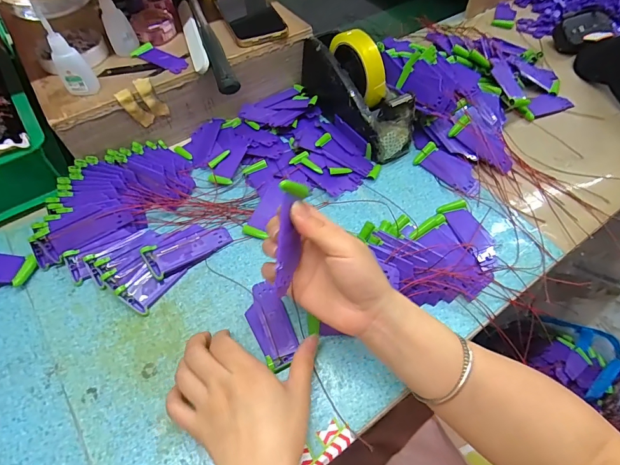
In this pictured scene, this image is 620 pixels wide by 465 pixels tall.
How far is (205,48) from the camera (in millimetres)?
458

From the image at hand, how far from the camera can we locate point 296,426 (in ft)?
0.92

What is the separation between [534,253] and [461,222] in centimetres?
8.4

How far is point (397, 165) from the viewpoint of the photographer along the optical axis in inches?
18.93

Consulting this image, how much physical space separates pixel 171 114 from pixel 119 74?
0.07 m

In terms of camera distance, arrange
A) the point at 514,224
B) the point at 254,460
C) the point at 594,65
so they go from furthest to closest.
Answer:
the point at 594,65, the point at 514,224, the point at 254,460

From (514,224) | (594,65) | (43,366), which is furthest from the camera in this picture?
(594,65)

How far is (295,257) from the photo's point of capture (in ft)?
0.97

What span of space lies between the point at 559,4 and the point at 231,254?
77.3cm

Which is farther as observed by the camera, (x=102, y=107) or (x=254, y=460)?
(x=102, y=107)

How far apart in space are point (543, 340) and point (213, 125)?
728 millimetres

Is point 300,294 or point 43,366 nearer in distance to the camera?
point 300,294

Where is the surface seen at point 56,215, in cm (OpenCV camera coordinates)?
(-27.9, -1.9, 41.6)

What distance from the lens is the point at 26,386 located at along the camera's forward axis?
343 mm

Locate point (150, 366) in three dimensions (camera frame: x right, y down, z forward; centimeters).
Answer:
(-14.7, 12.3, 35.0)

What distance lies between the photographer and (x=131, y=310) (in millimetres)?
377

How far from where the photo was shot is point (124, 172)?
44.1cm

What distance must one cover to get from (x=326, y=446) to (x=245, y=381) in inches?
3.57

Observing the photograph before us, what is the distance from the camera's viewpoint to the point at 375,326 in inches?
11.32

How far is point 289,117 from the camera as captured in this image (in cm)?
50.3

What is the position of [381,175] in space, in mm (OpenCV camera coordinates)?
(93, -73, 472)

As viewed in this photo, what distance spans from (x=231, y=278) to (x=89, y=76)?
28.3cm

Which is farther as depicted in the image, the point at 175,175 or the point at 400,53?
the point at 400,53
